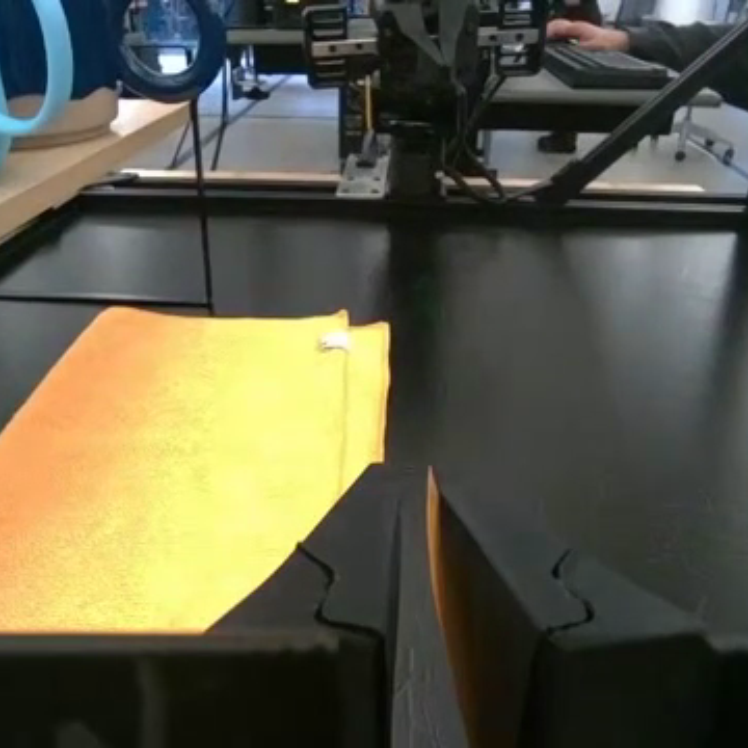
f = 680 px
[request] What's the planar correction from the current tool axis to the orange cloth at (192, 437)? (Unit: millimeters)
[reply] left 96 mm; down 94 mm
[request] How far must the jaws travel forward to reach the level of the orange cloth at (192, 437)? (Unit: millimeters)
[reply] 227 mm
